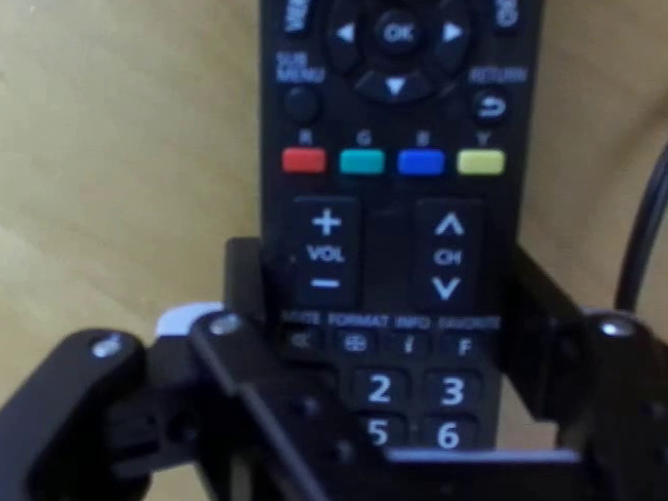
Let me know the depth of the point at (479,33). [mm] Roughly 130mm.
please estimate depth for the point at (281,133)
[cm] Depth: 13.6cm.
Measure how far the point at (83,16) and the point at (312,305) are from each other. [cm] Around 8.1cm, point to point.
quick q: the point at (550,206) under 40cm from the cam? Yes.
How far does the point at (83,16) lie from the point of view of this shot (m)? It's 0.159m away.
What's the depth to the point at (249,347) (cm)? Around 11.9cm.
